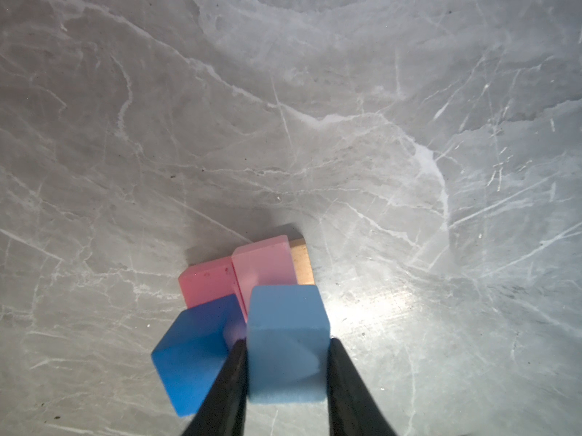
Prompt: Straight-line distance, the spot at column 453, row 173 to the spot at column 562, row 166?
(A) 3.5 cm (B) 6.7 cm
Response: (B)

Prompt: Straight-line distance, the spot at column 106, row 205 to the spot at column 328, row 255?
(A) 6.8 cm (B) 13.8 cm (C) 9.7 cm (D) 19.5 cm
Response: (B)

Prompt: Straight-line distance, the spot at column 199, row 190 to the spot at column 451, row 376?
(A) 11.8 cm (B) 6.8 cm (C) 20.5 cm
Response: (C)

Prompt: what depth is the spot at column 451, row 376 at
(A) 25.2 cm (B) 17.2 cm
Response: (B)

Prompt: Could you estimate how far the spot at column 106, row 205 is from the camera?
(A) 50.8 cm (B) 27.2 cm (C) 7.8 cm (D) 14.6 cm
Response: (D)

